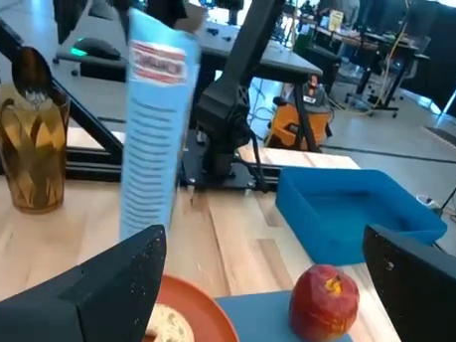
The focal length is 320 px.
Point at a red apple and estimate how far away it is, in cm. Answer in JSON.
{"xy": [325, 294], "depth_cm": 33.3}
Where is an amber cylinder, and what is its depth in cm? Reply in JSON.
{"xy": [27, 124], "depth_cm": 37.6}
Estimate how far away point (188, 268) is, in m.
0.424
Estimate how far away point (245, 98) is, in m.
0.540
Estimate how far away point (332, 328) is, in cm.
33.2
